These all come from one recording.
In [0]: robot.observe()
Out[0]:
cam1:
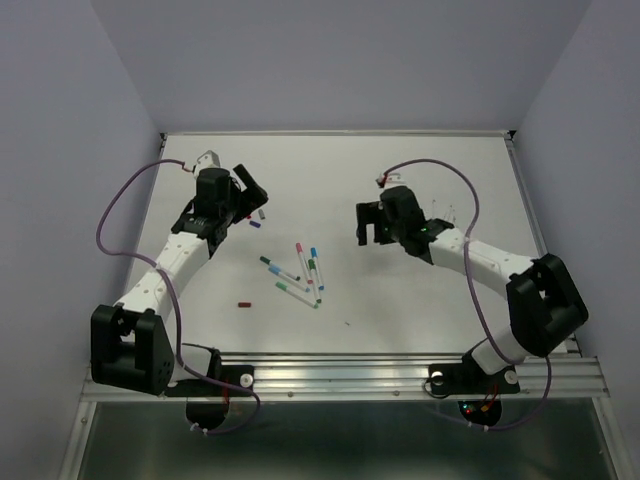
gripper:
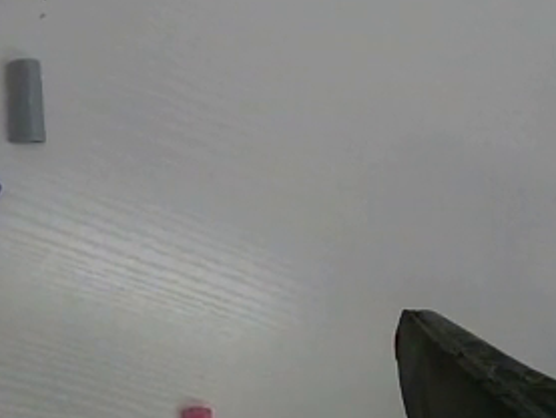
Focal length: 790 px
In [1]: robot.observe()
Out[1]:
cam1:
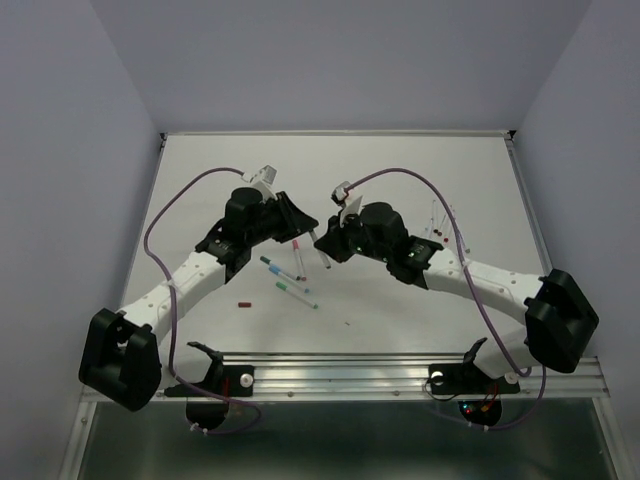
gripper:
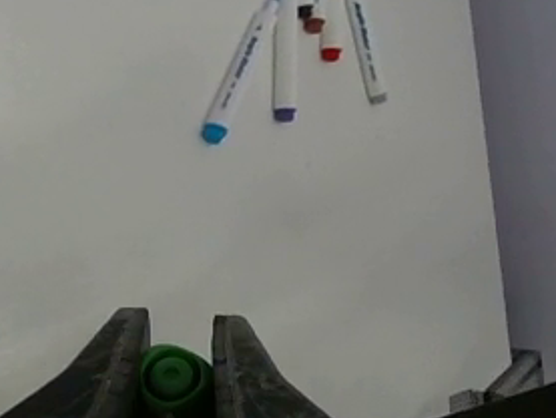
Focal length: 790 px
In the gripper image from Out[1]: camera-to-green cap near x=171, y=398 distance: 11.7 centimeters.
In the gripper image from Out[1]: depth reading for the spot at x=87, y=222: 35.6 centimeters.
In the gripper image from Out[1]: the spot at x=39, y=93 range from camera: 33.7 centimeters.
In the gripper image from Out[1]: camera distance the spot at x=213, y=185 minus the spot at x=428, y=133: -21.3 centimeters.
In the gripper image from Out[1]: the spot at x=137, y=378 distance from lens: 11.3 centimeters.
